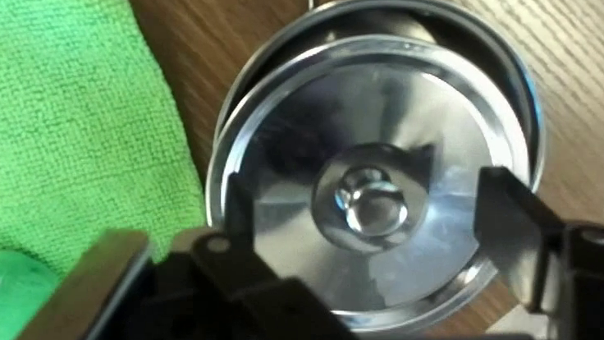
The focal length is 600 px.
How far back from the lens is the spot at column 104, row 332?
Answer:
102 mm
Work out how far the spot at column 290, row 6 is from the camera's viewpoint.
Answer:
196 mm
Determine the distance from the spot at column 75, row 74 to the spot at column 267, row 6.
Answer:
67 mm
I'd like the distance from the camera to the spot at column 137, row 53.
Answer:
190 mm
Distance from the spot at column 290, row 6 to the spot at column 24, row 114?
Answer:
96 mm
please estimate depth for the spot at column 24, row 114
Answer:
196 mm
Depth reading at the spot at column 267, row 6?
Answer:
196 mm
depth of the spot at column 75, row 74
Answer:
192 mm
